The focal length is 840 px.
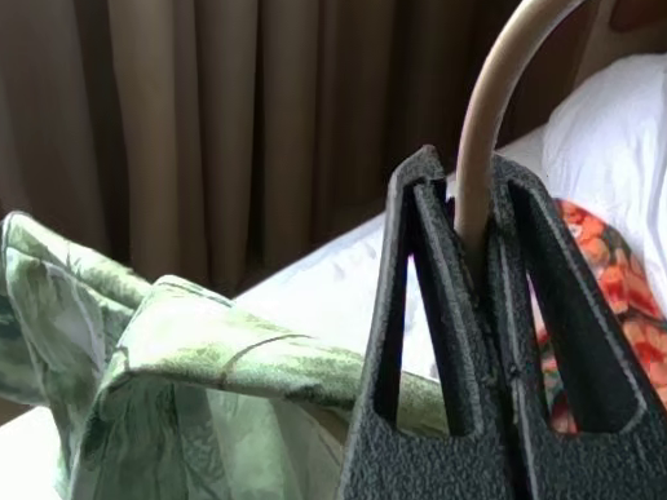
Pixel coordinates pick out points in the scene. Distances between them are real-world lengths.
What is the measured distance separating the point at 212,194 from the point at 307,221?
0.797 ft

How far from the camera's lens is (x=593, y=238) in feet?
3.628

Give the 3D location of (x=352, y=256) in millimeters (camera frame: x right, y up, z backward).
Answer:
(30, -9, -1219)

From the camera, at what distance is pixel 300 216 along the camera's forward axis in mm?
1975

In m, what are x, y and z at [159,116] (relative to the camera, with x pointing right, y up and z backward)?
(-0.340, 0.265, -1.670)

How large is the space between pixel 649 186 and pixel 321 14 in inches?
36.34

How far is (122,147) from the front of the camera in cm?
189.5

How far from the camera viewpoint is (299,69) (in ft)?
5.846

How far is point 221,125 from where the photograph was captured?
1.793 m

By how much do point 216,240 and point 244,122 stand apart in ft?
0.967

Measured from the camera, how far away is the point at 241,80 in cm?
175.4

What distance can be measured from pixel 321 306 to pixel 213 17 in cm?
80.2

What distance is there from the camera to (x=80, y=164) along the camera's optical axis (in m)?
1.846

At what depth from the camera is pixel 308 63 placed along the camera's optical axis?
5.881 feet

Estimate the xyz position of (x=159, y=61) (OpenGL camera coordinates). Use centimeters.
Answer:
(-33.0, 36.3, -161.2)

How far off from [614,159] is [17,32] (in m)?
1.166

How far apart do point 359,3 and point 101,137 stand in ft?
2.126

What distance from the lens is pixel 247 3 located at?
1.677 meters
